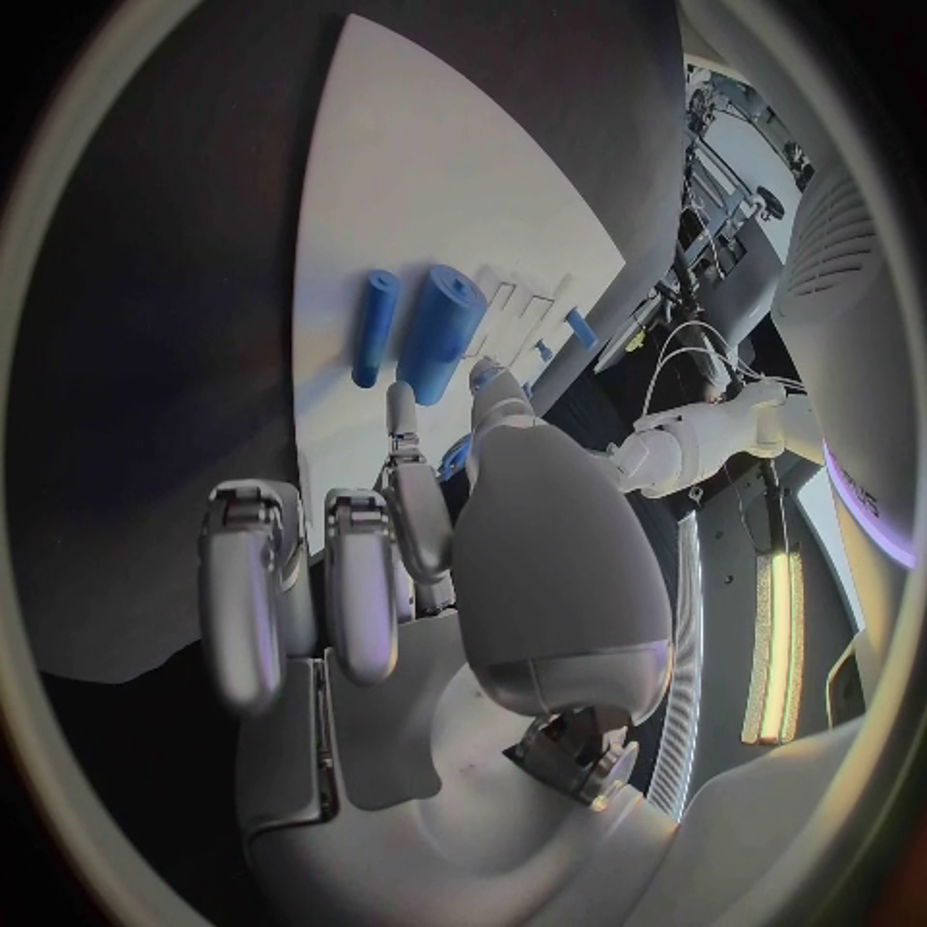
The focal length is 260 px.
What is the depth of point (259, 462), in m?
0.13
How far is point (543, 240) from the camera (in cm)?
14.9
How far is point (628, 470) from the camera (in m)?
0.34
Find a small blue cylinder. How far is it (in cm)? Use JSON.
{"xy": [449, 309], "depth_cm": 11.1}
